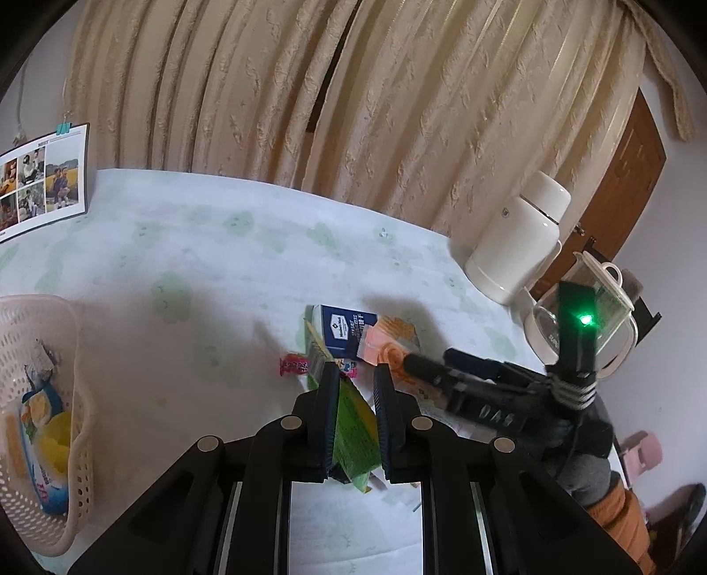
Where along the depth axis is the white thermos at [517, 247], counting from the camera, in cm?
39.2 cm
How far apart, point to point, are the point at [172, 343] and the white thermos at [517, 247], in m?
0.489 m
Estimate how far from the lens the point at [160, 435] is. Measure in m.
0.137 m
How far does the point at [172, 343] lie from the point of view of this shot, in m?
0.193 m
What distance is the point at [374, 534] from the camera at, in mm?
139 mm
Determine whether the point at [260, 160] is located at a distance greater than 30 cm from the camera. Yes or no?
yes
